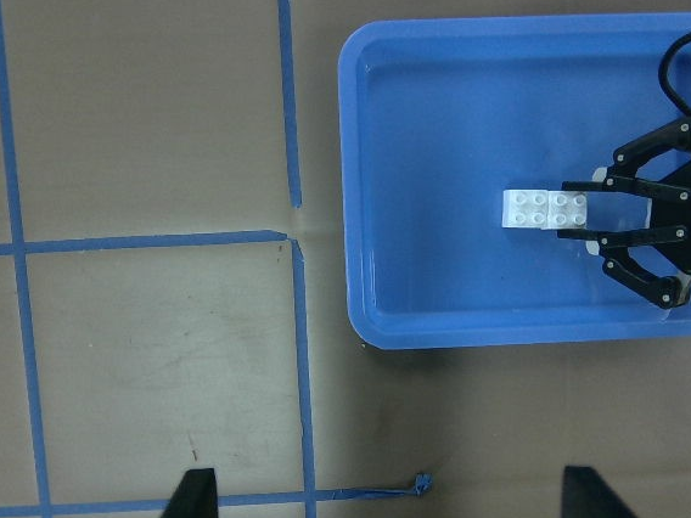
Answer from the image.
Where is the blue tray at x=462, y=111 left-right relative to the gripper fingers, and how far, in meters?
right 0.083
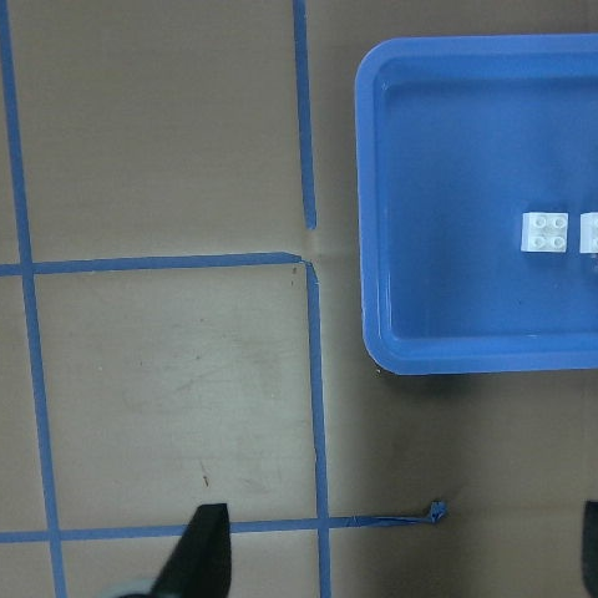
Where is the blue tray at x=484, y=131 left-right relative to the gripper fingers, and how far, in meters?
right 0.085
